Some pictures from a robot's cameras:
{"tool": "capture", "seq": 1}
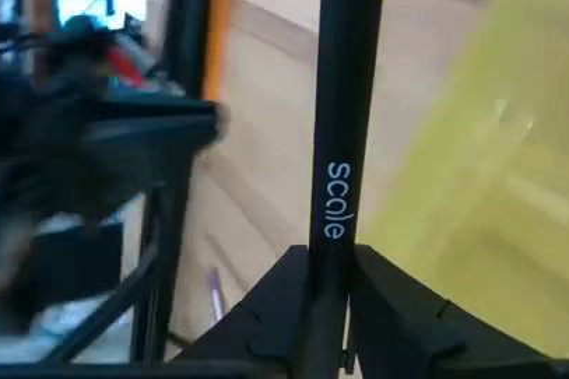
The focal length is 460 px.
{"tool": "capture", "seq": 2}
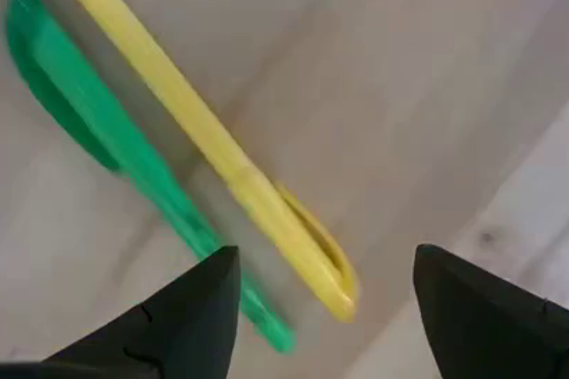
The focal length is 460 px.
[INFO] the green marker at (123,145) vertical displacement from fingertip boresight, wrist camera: 1.8cm up.
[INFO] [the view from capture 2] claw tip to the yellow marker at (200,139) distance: 6.9cm.
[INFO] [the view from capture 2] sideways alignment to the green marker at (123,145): 6.7cm left.
